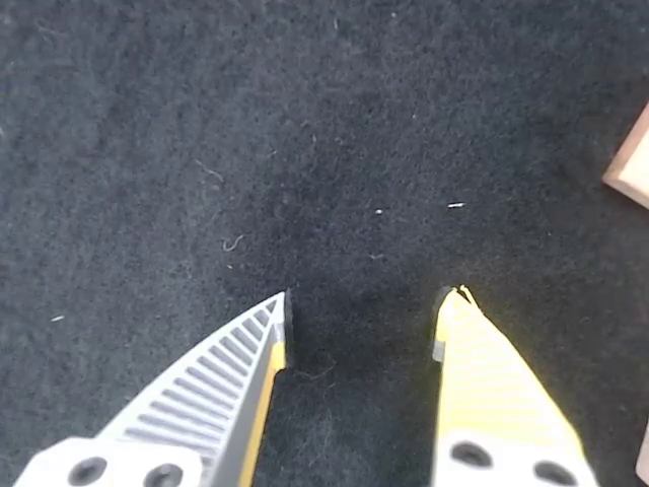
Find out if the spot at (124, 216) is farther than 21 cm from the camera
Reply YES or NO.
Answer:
NO
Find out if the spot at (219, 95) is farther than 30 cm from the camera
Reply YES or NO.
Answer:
NO
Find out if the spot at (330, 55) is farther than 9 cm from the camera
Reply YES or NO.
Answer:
YES
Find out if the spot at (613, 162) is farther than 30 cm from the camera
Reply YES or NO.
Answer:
NO
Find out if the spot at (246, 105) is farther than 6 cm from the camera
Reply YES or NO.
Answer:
YES
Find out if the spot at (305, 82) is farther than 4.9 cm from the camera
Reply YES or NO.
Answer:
YES
